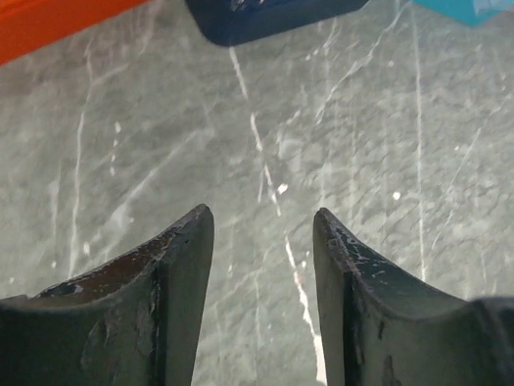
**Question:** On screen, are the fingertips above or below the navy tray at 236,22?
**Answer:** The fingertips appear below the navy tray at 236,22 in the picture.

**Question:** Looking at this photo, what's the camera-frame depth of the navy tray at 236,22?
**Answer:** The navy tray at 236,22 sits 305 mm from the camera.

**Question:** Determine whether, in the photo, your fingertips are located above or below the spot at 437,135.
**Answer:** The fingertips appear below the spot at 437,135 in the photo.

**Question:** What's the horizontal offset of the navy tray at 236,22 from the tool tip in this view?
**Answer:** The left/right gap between the gripper fingers and the navy tray at 236,22 measures 27 mm to the left.

